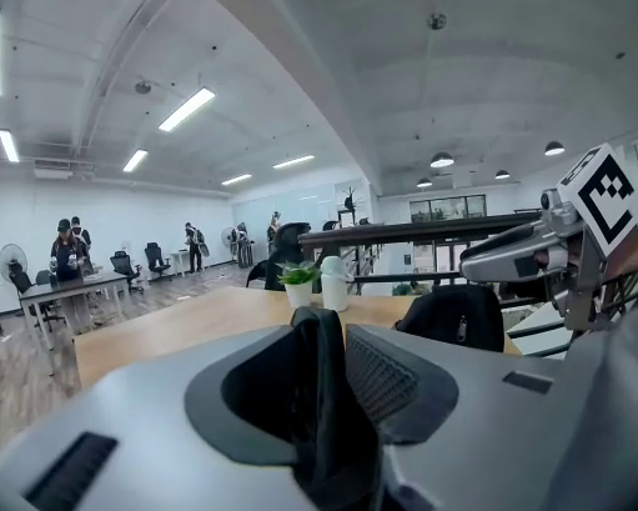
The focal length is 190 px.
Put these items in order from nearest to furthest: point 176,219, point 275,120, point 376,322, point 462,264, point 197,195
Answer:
point 462,264 → point 376,322 → point 275,120 → point 176,219 → point 197,195

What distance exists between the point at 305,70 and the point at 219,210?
6.37 metres

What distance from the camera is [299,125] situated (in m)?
3.99

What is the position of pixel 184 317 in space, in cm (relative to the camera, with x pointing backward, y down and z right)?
(-67.0, 26.5, -54.5)

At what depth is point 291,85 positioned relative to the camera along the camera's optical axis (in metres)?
2.56

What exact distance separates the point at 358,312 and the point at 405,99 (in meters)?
4.61

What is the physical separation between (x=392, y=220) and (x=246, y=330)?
6327mm

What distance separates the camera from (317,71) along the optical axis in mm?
968

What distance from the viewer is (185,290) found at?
3.77 m

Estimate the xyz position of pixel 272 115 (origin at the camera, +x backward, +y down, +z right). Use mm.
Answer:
(-3421, -3053, -1055)

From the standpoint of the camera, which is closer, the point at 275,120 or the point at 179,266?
the point at 275,120

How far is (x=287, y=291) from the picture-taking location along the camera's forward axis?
712 millimetres

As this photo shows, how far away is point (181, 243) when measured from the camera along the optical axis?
507.8 cm

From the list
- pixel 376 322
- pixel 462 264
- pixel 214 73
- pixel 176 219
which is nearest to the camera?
pixel 462 264

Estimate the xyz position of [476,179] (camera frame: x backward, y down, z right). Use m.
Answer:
(-5.243, -2.642, 5.755)

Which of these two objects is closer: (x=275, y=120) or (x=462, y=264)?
(x=462, y=264)

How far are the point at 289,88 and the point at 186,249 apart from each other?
5319 millimetres

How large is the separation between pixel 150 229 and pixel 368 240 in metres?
5.89

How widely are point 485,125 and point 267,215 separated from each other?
24.296 ft

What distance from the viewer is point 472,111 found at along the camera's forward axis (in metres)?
3.06

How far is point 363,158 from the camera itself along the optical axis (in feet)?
9.68

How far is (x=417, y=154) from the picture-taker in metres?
5.27
